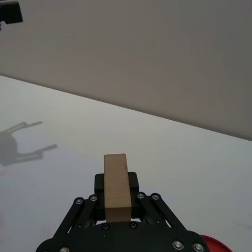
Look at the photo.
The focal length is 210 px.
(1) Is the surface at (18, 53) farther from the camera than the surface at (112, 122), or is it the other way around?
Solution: Looks like the surface at (18, 53).
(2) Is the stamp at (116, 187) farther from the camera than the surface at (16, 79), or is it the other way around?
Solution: Looks like the surface at (16, 79).
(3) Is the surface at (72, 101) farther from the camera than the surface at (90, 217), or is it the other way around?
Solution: Looks like the surface at (72, 101).
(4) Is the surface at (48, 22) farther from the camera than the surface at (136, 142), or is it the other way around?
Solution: Looks like the surface at (48, 22).
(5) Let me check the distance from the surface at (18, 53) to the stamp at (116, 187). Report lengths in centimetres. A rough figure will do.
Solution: The distance is about 53 centimetres.
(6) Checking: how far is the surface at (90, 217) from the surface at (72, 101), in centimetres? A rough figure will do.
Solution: I'd say 38 centimetres.
